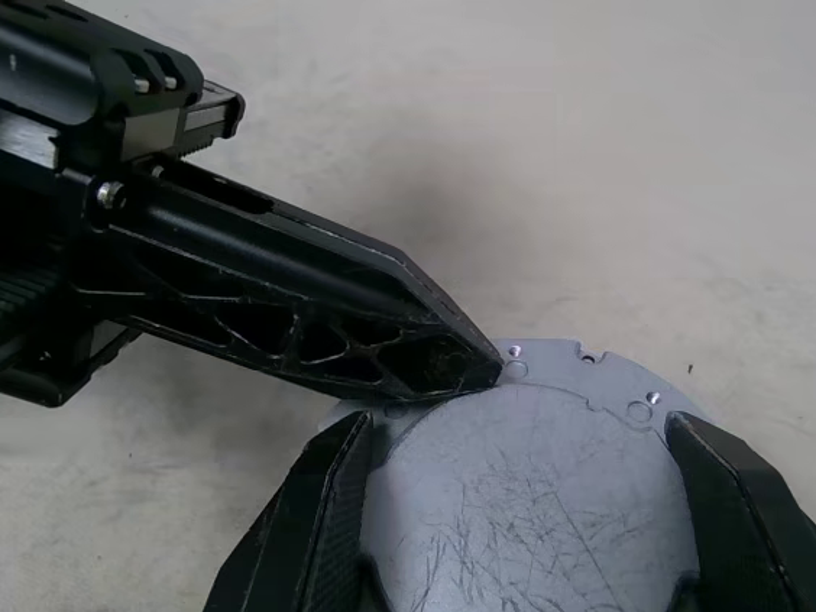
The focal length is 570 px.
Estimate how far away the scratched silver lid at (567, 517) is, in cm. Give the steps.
True size: about 5.3 cm
Endpoints: (365, 517), (689, 517)
Apparent size = 689 - 365 = 324 px
Depth = focal length * true size / apparent size = 570 * 5.3 / 324 = 9.3 cm
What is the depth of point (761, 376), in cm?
13.7
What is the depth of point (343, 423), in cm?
10.0
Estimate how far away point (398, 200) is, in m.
0.174
